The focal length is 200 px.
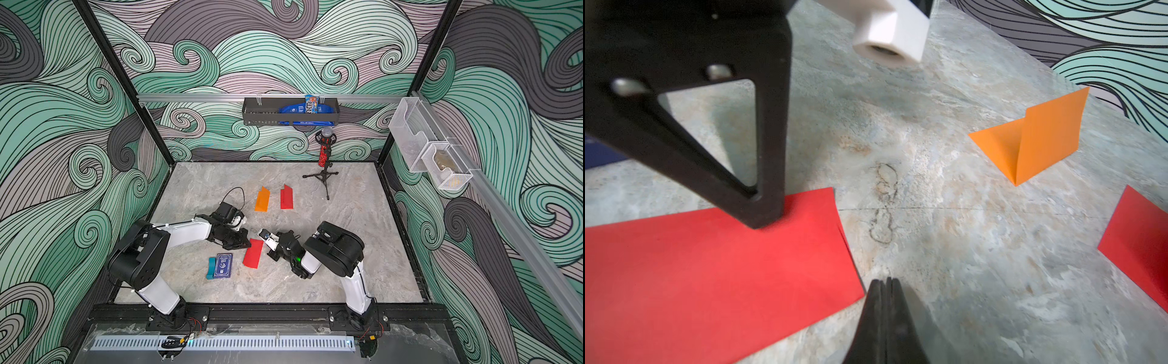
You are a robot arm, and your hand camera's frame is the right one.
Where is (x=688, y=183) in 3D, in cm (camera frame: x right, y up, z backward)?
(-7.1, -0.1, -7.5)

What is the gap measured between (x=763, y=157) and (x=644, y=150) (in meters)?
0.03

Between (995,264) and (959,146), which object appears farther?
(959,146)

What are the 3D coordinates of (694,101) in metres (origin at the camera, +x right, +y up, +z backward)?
(-0.133, 0.052, -0.144)

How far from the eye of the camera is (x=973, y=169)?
0.17 m

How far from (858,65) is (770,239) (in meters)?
0.19

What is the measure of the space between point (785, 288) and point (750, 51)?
87mm

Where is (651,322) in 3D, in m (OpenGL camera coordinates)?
(-0.087, -0.050, -0.078)

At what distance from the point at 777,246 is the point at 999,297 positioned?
121 millimetres

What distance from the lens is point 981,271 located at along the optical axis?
11.9 cm

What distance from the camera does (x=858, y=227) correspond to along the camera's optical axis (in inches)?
4.57

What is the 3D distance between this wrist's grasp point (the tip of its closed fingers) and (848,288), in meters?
0.02

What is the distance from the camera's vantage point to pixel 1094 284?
0.434ft

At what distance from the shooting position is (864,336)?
0.06 m

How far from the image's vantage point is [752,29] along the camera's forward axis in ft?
0.20

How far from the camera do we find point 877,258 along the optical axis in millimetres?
109

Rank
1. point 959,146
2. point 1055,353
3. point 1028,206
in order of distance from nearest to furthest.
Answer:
point 1055,353 → point 1028,206 → point 959,146

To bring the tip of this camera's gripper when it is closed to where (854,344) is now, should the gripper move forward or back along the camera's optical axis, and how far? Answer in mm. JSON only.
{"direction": "back", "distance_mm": 34}

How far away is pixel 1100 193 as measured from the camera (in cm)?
19.1

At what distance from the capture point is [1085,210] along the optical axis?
173mm

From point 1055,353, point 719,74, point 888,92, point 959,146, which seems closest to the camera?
point 719,74

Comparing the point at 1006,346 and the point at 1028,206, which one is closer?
the point at 1006,346

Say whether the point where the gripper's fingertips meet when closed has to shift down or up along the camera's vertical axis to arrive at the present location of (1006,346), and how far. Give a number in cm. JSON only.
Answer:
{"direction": "down", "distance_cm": 2.5}

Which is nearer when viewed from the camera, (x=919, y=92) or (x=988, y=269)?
(x=988, y=269)

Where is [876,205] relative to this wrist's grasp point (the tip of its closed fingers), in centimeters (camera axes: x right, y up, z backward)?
(-0.4, 3.6, -3.2)

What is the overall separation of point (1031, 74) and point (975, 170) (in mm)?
278

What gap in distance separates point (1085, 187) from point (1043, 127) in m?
0.08
